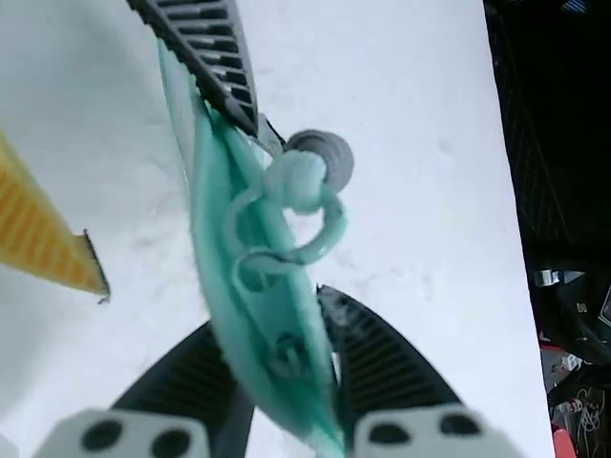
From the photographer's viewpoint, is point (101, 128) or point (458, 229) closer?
point (101, 128)

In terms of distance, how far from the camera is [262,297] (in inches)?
4.11

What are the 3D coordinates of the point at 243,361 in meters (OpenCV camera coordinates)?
(-0.016, 0.030, 0.097)

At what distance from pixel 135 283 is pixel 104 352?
43mm

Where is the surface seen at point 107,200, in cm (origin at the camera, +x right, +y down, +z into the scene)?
(-12.4, -1.7, 25.8)

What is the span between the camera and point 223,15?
4.07 inches

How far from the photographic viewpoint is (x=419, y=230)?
1.336 feet

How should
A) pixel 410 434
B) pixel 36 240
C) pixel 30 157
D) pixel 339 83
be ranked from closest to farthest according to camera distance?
pixel 410 434 < pixel 36 240 < pixel 30 157 < pixel 339 83

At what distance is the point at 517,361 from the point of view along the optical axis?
0.496 m

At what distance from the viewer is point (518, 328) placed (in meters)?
0.495

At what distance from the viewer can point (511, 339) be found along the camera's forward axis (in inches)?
19.22

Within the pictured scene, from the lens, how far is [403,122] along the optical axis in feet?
1.295

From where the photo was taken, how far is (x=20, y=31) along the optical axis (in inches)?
9.15

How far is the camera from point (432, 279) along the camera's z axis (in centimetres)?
41.8

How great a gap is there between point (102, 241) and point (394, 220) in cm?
23.9

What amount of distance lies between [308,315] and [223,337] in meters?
0.021

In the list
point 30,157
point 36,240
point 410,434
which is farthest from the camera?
point 30,157

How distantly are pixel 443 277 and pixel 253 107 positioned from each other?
34.4 cm

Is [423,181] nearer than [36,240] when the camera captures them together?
No

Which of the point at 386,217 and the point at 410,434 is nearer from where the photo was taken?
the point at 410,434

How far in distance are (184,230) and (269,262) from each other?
0.636ft

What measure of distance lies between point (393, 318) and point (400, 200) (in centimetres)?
10.7

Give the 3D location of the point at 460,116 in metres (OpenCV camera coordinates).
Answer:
(0.148, -0.114, 0.439)
